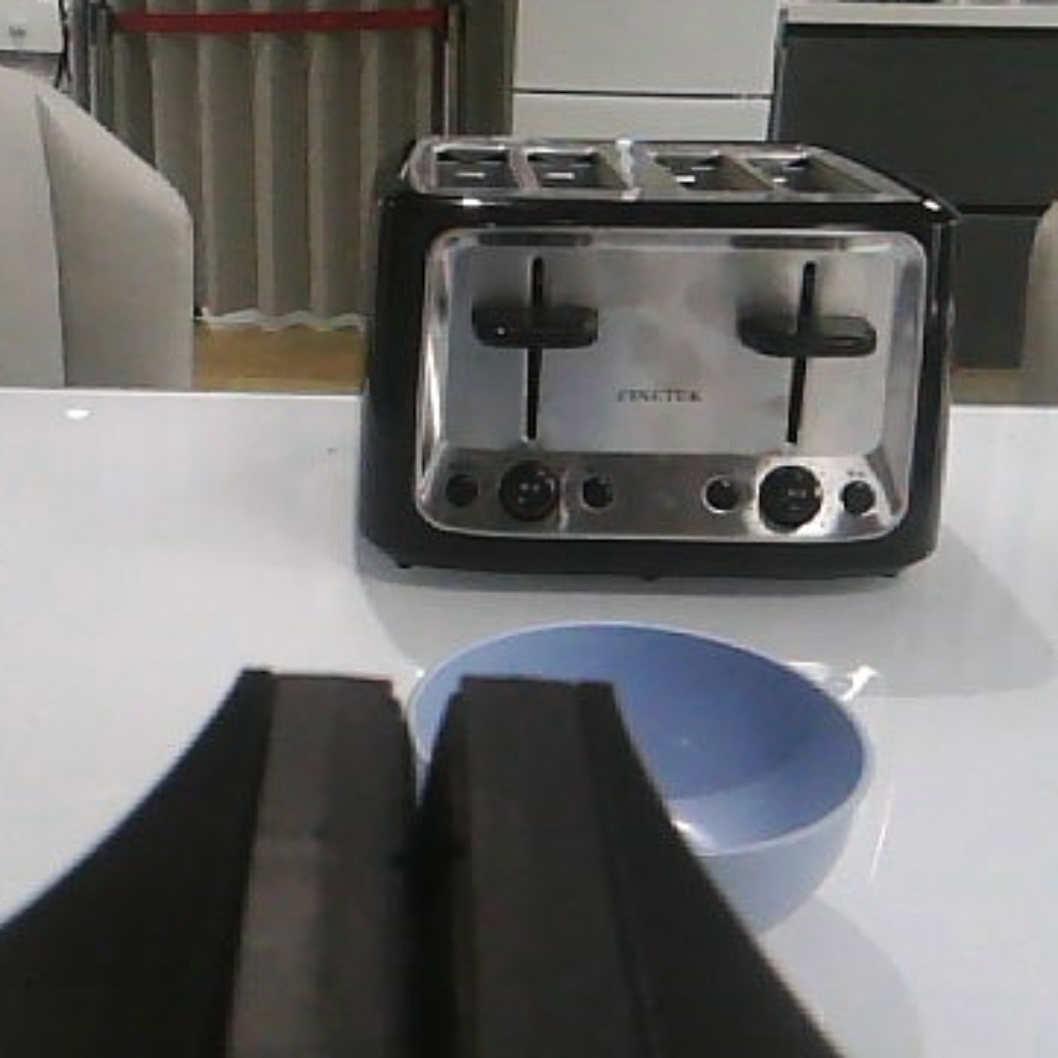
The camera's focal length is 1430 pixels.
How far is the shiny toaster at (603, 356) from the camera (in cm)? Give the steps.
True size ≈ 25.0 cm
Endpoints: (368, 351), (948, 364)
Size in pixels = √((948 − 368)² + (364 − 351)²) = 580 px
Depth = focal length × true size / size in pixels = 1430 × 25.0 / 580 = 61.6 cm
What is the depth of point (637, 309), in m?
0.611
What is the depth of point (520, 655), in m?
0.475
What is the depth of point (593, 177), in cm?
72.1
